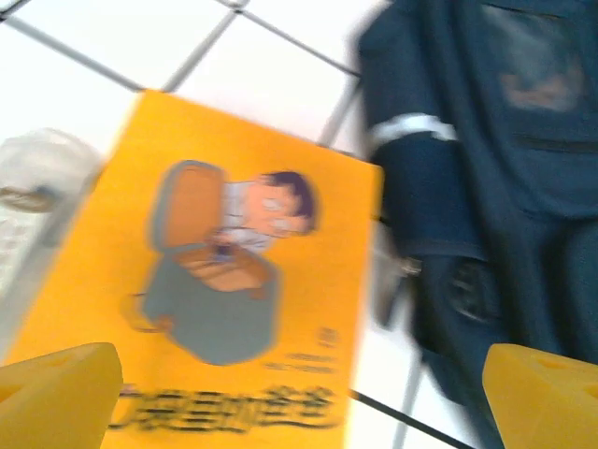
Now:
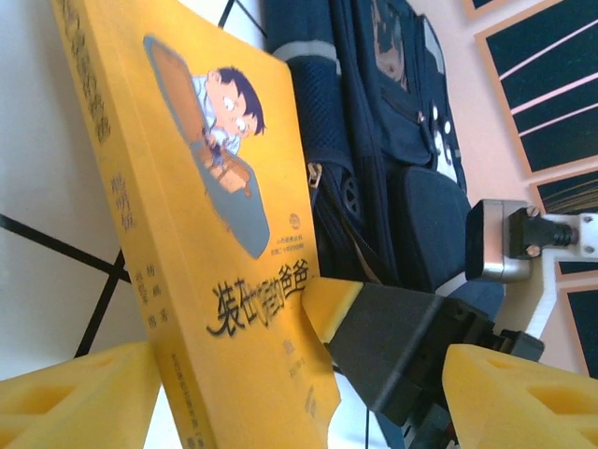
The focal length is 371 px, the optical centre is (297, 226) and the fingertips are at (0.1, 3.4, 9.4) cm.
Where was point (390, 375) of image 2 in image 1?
out of view
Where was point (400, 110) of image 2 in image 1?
[567, 148]
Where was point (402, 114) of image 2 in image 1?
[572, 152]
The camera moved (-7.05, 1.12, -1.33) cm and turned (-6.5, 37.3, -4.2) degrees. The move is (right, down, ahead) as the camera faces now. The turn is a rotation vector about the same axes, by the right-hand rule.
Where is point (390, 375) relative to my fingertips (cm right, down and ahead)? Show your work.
Same point in image 1: out of view, so can't triangulate
Estimated depth: about 15.9 cm
Right of the camera = (x - centre x) * depth / focal length = (390 - 297) * 15.9 / 371 = 4.0 cm
Down from the camera = (y - centre y) * depth / focal length = (375 - 226) * 15.9 / 371 = 6.4 cm
Offset = (right, down, depth) - fingertips = (4.0, 6.4, 15.9) - (0.1, 3.4, 9.4) = (3.9, 3.0, 6.5) cm
Between the fingers? no
